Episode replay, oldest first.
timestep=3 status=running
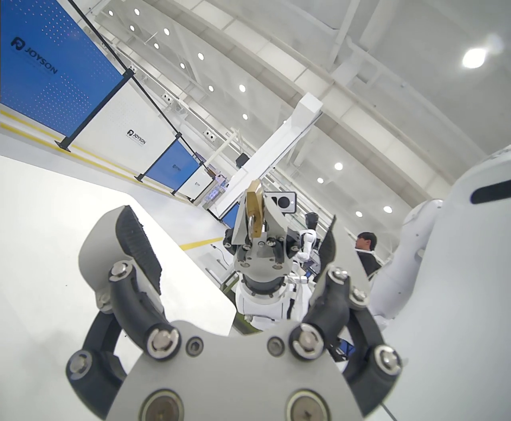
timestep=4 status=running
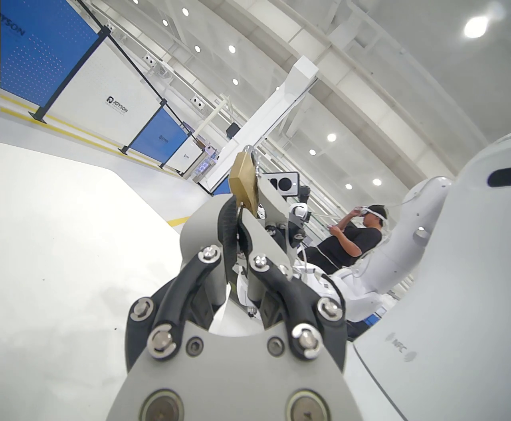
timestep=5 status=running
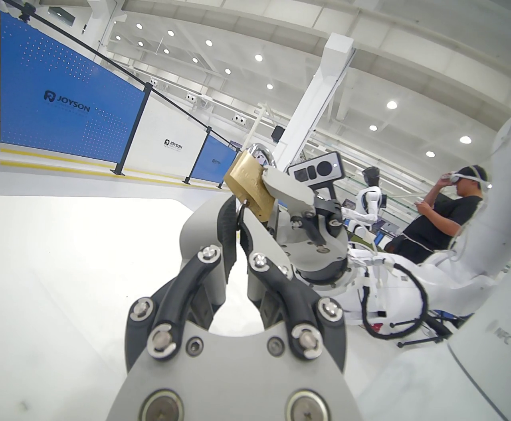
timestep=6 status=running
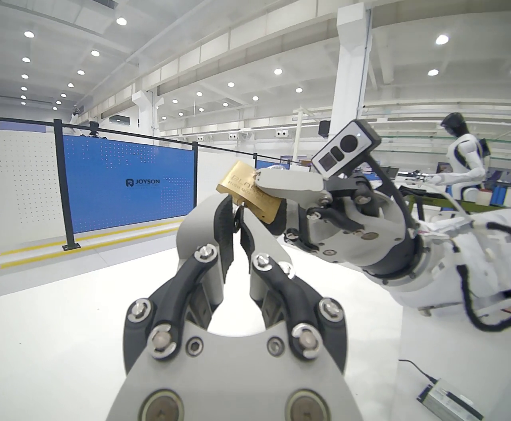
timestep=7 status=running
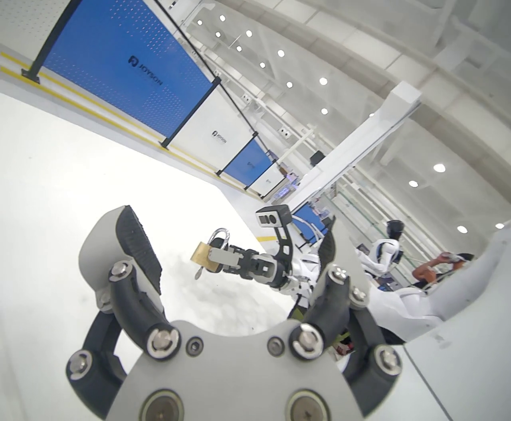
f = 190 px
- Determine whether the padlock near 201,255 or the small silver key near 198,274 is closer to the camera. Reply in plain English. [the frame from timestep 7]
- The padlock is in front.
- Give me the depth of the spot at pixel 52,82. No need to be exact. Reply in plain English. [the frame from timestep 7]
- It's roughly 58 in from the lens.
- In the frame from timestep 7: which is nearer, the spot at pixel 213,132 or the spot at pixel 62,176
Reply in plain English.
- The spot at pixel 62,176 is closest.
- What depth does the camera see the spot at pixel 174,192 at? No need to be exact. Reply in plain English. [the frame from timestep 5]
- 112 in, roughly.
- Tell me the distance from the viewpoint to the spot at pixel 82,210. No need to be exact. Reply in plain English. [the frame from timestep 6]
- It's roughly 71 in from the lens.
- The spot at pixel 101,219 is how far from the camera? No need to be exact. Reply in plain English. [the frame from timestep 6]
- Its depth is about 77 in.
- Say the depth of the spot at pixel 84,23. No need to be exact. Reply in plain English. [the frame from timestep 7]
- About 51 in from the camera.
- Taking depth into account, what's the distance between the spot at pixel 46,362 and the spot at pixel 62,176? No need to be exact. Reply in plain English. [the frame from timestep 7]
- Around 10 in, point to point.
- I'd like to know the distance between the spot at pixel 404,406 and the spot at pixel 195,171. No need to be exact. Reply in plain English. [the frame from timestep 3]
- It's about 193 in.
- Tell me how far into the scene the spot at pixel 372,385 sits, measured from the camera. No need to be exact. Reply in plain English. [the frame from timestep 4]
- About 7 in from the camera.
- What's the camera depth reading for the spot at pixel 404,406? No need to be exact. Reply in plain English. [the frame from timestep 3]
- 6 in.
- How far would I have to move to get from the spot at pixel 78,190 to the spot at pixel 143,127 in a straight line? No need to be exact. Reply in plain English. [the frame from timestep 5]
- They're about 48 in apart.
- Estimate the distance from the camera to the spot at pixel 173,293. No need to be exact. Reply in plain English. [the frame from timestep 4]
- Around 3 in.
